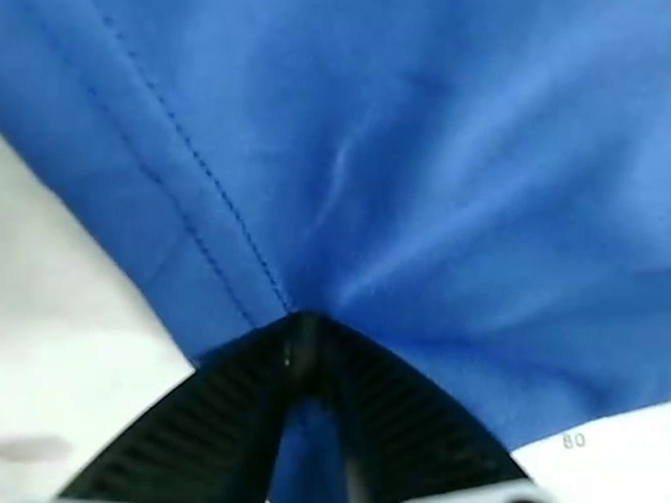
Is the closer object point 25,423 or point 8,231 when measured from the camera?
point 8,231

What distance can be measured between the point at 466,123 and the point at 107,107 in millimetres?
60

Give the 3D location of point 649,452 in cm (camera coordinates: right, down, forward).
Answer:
(7.7, 4.9, 14.5)

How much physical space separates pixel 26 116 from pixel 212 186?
3.0 cm

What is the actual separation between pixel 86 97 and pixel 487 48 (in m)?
0.07

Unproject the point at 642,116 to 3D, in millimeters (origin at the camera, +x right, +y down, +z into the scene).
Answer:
(56, -25, 108)

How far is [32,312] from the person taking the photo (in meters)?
0.11

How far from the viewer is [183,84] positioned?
0.311 ft

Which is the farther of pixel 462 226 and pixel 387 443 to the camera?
pixel 462 226

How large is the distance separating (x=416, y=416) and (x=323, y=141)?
49mm

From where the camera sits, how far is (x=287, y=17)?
3.70 inches

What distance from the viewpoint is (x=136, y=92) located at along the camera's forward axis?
0.09 metres

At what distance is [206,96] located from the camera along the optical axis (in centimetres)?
9.6

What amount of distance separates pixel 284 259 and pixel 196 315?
2.0cm

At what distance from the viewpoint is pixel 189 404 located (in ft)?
0.32

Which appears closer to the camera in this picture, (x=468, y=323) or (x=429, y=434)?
(x=429, y=434)

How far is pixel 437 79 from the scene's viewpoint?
101 mm

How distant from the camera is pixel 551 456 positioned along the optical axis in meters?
0.14

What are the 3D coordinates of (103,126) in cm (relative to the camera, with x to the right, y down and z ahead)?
(-3.7, -2.0, 9.5)

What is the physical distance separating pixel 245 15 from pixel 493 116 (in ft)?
0.15

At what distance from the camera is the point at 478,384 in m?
0.13
